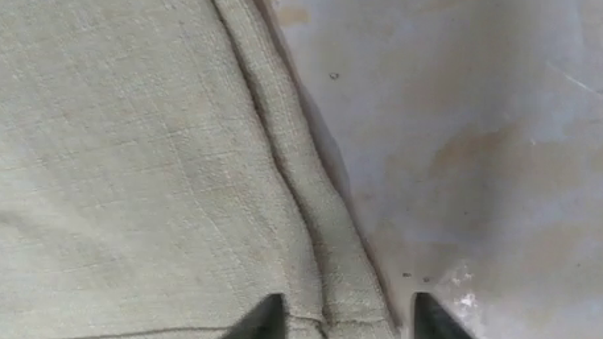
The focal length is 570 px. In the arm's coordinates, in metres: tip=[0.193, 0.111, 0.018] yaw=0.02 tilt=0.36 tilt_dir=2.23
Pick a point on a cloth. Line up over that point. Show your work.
Cloth: pixel (70, 194)
Where the gripper would land: (357, 281)
Offset right in the picture ≈ -0.082 m
Offset up in the picture ≈ 0.019 m
Picture right, in the arm's axes = (cos(yaw), sin(yaw)) = (cos(0.02), sin(0.02)) = (1.000, 0.020)
Picture up, in the arm's axes = (-sin(yaw), cos(yaw)) = (-0.020, 1.000)
Move = offset right × picture right + offset up × picture up = -0.082 × (1.000, 0.020) + 0.019 × (-0.020, 1.000) = (-0.082, 0.017) m
Target = tip + move = (0.193, 0.111) + (-0.082, 0.017) = (0.111, 0.128) m
Length of the move = √((-0.082)² + 0.017²) = 0.084 m
Already lined up (within 0.02 m)? 0.084 ≥ 0.02, so no
